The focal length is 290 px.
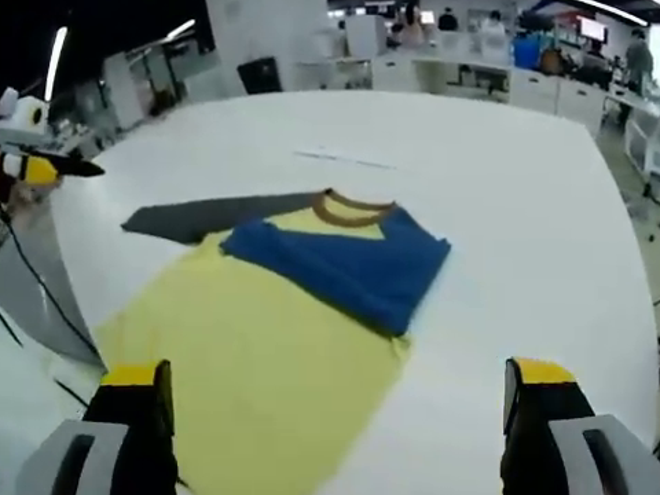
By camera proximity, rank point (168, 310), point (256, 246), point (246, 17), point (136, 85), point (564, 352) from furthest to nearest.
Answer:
point (136, 85), point (246, 17), point (256, 246), point (168, 310), point (564, 352)

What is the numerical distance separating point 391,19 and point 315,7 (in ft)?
7.09

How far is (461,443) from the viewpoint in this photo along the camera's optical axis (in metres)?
0.18

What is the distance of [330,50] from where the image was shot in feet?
7.50

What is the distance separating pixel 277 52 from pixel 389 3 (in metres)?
2.96

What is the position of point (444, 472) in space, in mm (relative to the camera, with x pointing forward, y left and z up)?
(169, -90, -182)

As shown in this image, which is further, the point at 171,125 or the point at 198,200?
the point at 171,125

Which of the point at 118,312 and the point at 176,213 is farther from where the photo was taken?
the point at 176,213

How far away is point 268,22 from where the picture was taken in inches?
92.68

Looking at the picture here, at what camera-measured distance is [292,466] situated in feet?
0.64

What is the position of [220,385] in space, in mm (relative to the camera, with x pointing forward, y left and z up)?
(261, 112, -142)

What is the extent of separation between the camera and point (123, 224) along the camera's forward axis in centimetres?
56.2

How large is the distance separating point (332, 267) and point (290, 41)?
3.16 meters

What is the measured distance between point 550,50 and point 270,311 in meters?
2.46

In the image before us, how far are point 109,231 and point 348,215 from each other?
57.1 centimetres

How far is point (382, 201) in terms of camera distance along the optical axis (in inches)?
17.94

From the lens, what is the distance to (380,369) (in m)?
0.25

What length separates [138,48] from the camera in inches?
152.52

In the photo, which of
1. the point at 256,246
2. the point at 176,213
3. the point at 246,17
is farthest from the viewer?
the point at 246,17

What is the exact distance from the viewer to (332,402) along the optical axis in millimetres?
237

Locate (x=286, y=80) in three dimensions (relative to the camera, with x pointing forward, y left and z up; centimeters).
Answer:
(272.2, 47.3, 177.2)

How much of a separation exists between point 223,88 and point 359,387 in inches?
94.91

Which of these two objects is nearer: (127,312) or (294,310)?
(294,310)
